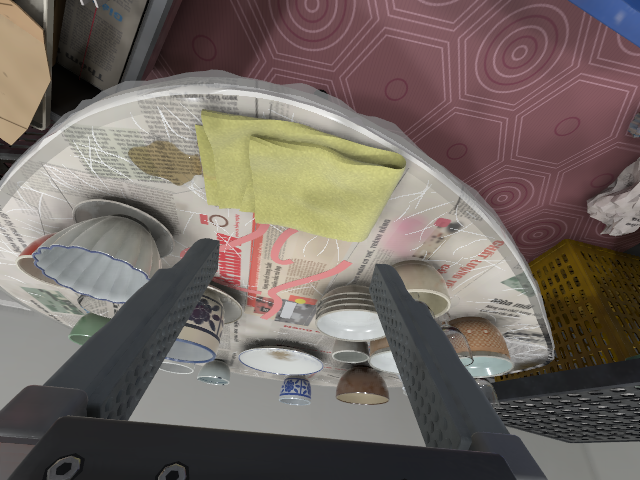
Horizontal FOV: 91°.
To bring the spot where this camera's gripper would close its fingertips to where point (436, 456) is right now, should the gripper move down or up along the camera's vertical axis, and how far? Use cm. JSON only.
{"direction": "down", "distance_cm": 2.6}

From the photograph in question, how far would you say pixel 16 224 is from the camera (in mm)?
351

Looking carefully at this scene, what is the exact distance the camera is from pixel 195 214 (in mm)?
316

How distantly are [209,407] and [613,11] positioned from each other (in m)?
1.35

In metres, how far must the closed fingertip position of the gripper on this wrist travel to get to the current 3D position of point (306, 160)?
0.11

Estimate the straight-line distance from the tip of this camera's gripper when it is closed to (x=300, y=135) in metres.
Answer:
0.11

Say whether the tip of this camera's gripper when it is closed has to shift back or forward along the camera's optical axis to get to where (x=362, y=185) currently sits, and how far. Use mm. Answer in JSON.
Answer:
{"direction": "forward", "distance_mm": 81}

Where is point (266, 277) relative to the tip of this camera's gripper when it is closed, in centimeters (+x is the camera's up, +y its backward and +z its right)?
(-3.4, -23.8, -5.7)

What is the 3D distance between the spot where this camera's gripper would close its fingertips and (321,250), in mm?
183

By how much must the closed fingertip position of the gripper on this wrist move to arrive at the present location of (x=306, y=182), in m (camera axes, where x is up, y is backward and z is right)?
(0.062, -0.097, 0.001)

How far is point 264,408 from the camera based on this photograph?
120.5 cm

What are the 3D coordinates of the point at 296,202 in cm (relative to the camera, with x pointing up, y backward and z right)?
(3.4, -28.3, -2.1)

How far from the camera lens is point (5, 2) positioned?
276mm

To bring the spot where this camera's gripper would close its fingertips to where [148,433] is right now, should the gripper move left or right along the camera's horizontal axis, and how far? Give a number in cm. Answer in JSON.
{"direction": "left", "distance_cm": 1.7}

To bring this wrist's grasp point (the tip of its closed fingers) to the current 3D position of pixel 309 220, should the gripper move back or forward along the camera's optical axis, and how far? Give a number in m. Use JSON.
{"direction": "forward", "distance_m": 0.125}

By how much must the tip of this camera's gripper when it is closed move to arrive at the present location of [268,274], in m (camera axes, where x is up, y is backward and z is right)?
(-0.030, -0.232, -0.053)

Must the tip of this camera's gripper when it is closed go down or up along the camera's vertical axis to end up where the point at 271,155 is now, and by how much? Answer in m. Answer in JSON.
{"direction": "up", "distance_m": 0.077}

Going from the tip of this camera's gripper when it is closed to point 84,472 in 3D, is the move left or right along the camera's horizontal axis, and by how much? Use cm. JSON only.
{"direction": "left", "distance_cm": 2.2}

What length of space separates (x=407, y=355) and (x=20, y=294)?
641mm

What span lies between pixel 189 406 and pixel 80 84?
1067 millimetres
